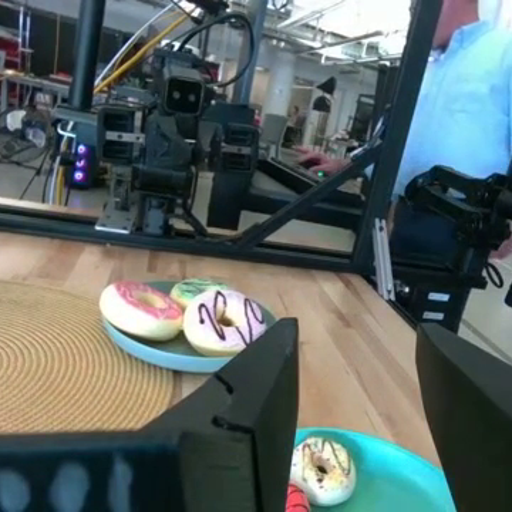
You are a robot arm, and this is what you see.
Query: Teleop question: on the wrist feed, do I drive up or down to aim at the teal plate located at [401, 484]? Tell me briefly.
Result: Needs to go down.
Query: Give the distance from the end effector fingertips to the white-purple donut located at [222, 319]. Tell me briefly.
Result: Estimated at 12.1 inches.
Query: Is the teal plate located at [401, 484] leftward or rightward of the gripper? Tell me briefly.
Result: Right, that's it.
Query: Would a 2 inches advance of the TCP along its approach vector fall short of the teal plate located at [401, 484]?
Result: yes
